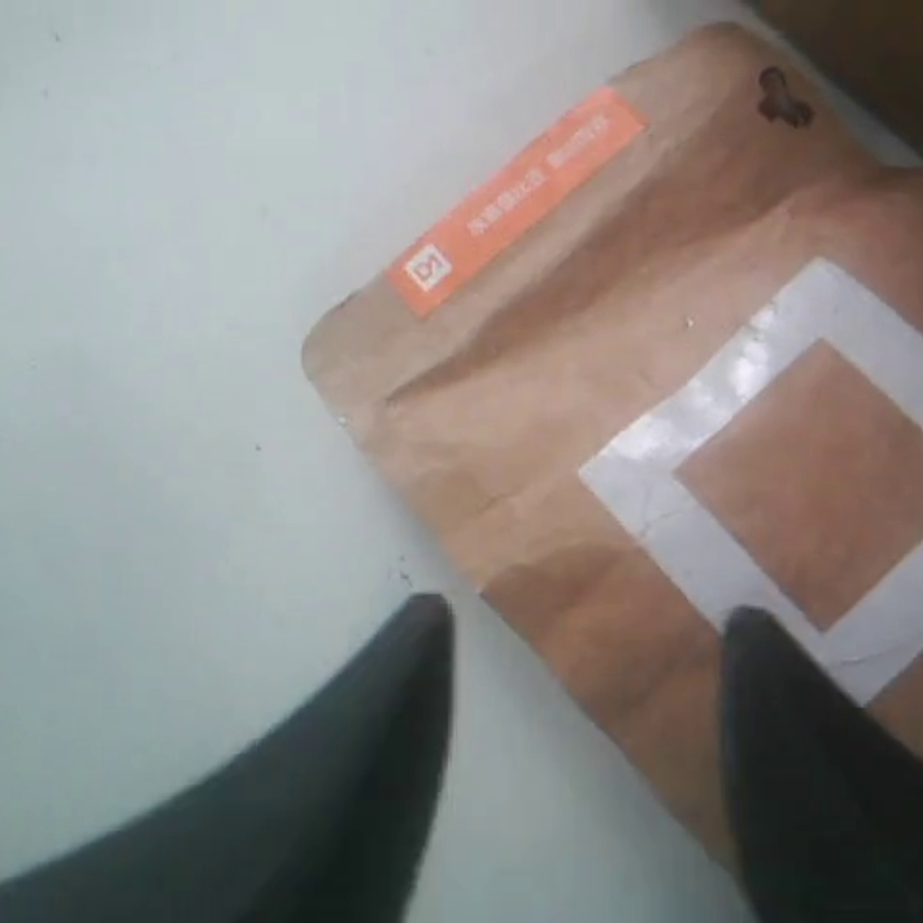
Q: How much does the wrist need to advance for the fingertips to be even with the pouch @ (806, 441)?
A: about 2.4in
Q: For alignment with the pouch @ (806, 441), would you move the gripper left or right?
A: right
